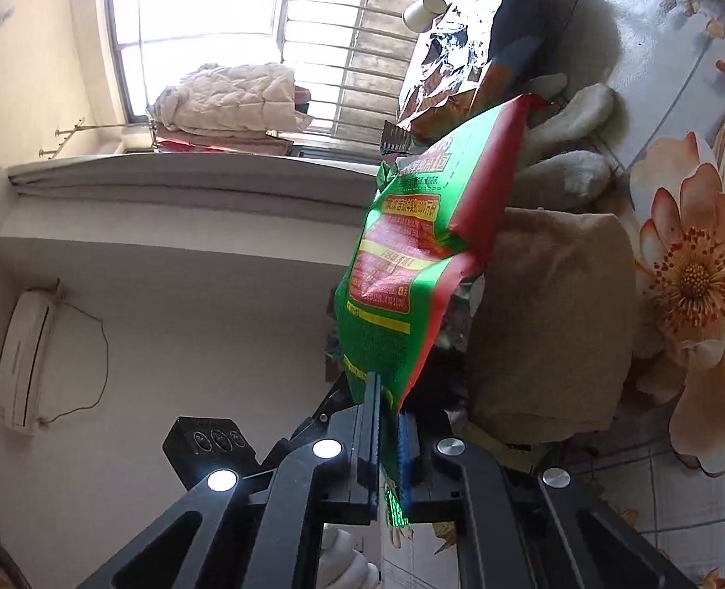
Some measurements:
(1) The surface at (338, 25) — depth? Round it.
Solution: That's 62in.
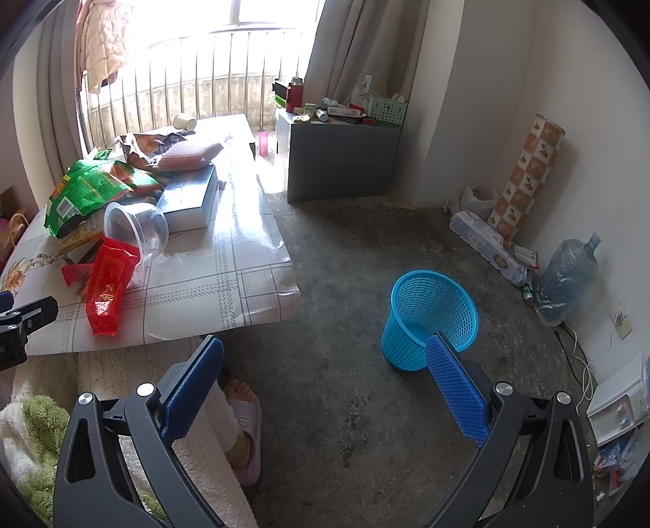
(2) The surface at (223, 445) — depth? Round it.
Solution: That's 14in.
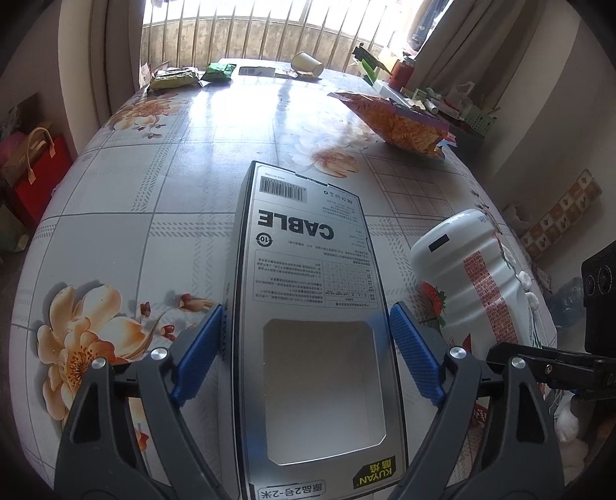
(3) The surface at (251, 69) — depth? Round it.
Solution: That's 16in.
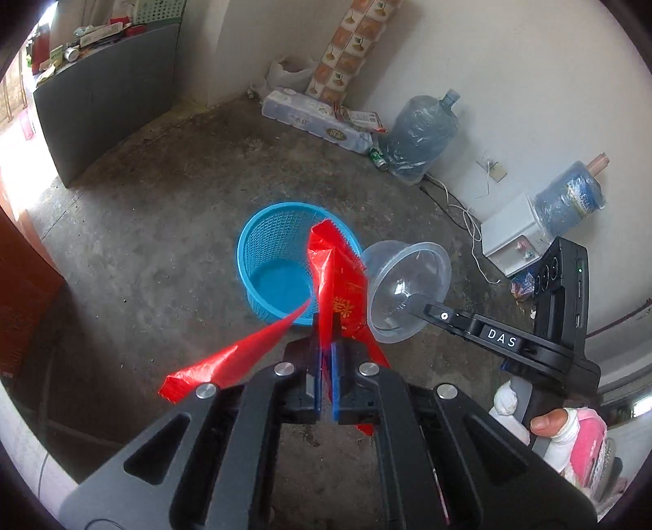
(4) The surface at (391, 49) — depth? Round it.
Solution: That's 33in.
